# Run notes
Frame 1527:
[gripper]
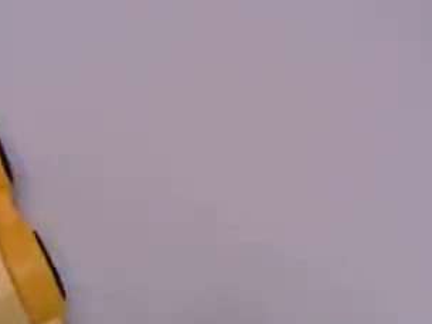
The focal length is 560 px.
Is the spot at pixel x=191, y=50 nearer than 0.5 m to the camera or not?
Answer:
yes
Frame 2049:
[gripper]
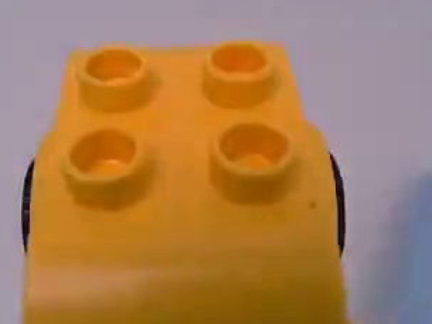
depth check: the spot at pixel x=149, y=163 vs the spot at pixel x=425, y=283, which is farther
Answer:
From the camera's viewpoint, the farther of the spot at pixel x=149, y=163 and the spot at pixel x=425, y=283 is the spot at pixel x=425, y=283.
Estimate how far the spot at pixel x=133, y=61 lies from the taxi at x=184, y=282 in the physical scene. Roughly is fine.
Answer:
As the crow flies, the taxi at x=184, y=282 to the spot at pixel x=133, y=61 is 0.04 m.
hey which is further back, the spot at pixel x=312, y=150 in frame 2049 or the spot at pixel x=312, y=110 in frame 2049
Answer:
Out of the spot at pixel x=312, y=150 in frame 2049 and the spot at pixel x=312, y=110 in frame 2049, the one further from the camera is the spot at pixel x=312, y=110 in frame 2049.
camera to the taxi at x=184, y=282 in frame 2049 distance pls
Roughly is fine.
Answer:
The distance from the camera to the taxi at x=184, y=282 in frame 2049 is 0.06 m.
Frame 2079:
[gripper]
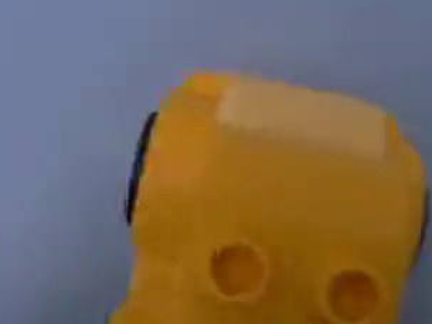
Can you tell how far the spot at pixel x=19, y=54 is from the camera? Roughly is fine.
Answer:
Measured from the camera, the spot at pixel x=19, y=54 is 0.15 m away.
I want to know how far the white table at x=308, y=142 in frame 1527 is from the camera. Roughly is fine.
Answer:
The distance from the camera to the white table at x=308, y=142 in frame 1527 is 0.25 m.
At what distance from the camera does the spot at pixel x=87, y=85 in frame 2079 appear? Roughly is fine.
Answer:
The camera is separated from the spot at pixel x=87, y=85 in frame 2079 by 0.15 m.
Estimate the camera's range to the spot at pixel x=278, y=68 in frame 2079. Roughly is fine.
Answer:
The camera is separated from the spot at pixel x=278, y=68 in frame 2079 by 0.15 m.
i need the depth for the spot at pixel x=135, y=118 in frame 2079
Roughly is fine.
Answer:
The range from the camera to the spot at pixel x=135, y=118 in frame 2079 is 0.15 m.
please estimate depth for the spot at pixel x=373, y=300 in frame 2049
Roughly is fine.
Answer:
From where the picture was taken, the spot at pixel x=373, y=300 in frame 2049 is about 0.28 m away.
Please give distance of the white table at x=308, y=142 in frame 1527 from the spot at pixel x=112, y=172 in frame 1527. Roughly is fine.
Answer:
Going straight from the white table at x=308, y=142 in frame 1527 to the spot at pixel x=112, y=172 in frame 1527 covers 0.09 m.
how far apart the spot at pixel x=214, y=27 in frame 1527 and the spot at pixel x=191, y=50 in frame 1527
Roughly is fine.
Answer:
In the real scene, the spot at pixel x=214, y=27 in frame 1527 and the spot at pixel x=191, y=50 in frame 1527 are separated by 0.02 m, point to point.
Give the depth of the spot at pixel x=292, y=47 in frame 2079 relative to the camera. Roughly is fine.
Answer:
From the look of it, the spot at pixel x=292, y=47 in frame 2079 is 0.15 m from the camera.
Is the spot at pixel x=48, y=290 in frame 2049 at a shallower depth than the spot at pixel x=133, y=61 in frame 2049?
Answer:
yes
